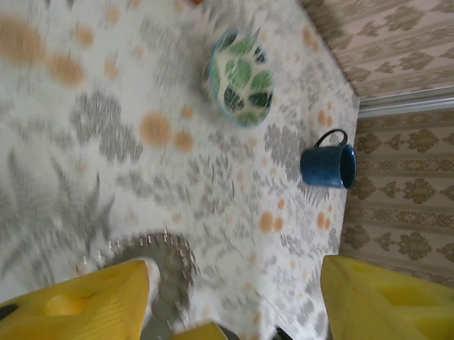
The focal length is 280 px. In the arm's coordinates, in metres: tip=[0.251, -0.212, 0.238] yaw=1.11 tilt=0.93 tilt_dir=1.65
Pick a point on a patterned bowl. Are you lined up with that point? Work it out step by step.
Patterned bowl: at (237, 78)
Spot straight below the gripper: (42, 207)
Error right in the picture ≈ 0.245 m
Error up in the picture ≈ 0.162 m
Picture right, in the arm's axes = (cos(yaw), sin(yaw)) = (cos(1.11), sin(1.11)) = (0.445, 0.896)
Picture up, in the arm's axes = (-sin(yaw), cos(yaw)) = (-0.896, 0.445)
Move = error right × picture right + error up × picture up = 0.245 × (0.445, 0.896) + 0.162 × (-0.896, 0.445) = (-0.036, 0.292) m
New position = tip + move = (0.251, -0.212) + (-0.036, 0.292) = (0.215, 0.080) m
Distance to move = √((-0.036)² + 0.292²) = 0.294 m
Lined up (within 0.02 m)? 0.294 ≥ 0.02, so no
